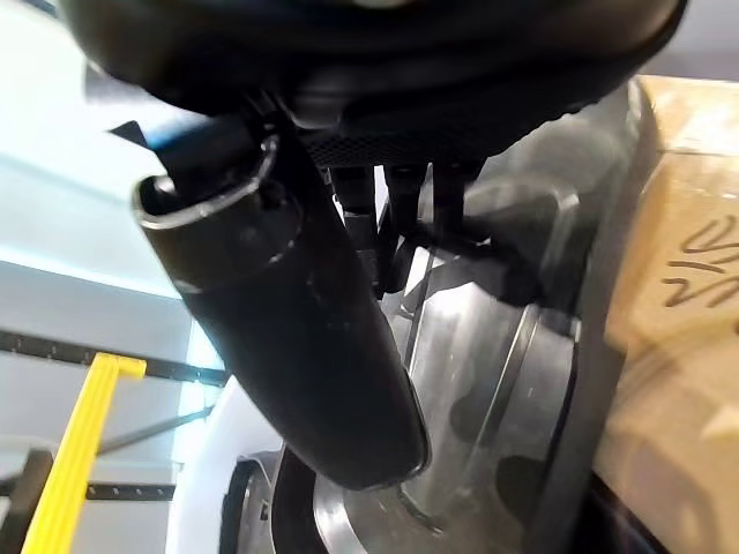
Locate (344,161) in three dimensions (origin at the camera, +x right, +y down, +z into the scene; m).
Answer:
(-0.005, -0.027, 0.074)

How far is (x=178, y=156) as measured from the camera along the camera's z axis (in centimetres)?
5.3

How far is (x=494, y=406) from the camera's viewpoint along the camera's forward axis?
122 mm

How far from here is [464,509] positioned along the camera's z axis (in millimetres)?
129

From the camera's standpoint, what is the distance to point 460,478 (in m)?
0.13

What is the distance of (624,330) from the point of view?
11.9cm

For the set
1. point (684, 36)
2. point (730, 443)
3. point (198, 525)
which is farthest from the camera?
point (198, 525)

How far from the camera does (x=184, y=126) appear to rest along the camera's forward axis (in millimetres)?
52

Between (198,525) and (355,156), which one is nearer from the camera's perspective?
(355,156)

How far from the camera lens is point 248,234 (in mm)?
53

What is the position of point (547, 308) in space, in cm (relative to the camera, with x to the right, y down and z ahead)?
(6.5, 0.7, 12.5)

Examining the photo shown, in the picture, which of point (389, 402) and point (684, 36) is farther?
point (684, 36)

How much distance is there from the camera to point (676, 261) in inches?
4.65

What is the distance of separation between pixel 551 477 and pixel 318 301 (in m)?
0.10

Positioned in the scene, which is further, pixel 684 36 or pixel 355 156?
pixel 684 36

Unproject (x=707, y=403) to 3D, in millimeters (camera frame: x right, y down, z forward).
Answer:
(99, 34, 100)

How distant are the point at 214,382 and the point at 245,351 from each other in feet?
2.85

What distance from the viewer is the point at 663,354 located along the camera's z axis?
11.2 cm

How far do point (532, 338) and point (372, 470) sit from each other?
0.07m

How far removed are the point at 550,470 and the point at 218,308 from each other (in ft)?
0.37

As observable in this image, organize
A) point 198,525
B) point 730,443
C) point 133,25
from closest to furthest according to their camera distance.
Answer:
1. point 133,25
2. point 730,443
3. point 198,525

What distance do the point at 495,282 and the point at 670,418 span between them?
0.07 m

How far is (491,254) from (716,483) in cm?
9.1
